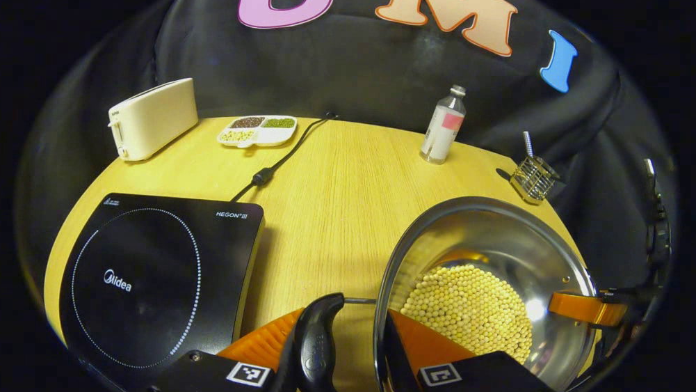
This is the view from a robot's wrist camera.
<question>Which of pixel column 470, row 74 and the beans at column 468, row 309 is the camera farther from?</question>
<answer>It's pixel column 470, row 74.</answer>
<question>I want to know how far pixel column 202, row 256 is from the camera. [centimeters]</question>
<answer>Estimated at 15 cm.</answer>
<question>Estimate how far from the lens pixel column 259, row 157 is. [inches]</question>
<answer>About 14 in.</answer>
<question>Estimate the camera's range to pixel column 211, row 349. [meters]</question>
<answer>It's 0.09 m away.</answer>
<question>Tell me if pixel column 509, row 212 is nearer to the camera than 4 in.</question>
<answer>No</answer>
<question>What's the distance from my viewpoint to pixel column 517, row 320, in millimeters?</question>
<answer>About 149 mm.</answer>
